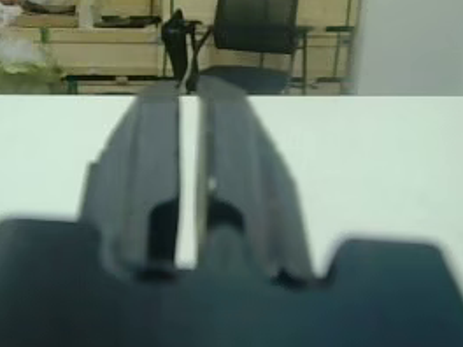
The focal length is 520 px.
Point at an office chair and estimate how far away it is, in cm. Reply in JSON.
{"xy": [246, 25], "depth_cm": 242.6}
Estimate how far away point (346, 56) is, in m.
2.668
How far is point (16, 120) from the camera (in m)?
0.591
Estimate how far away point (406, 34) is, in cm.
246.6
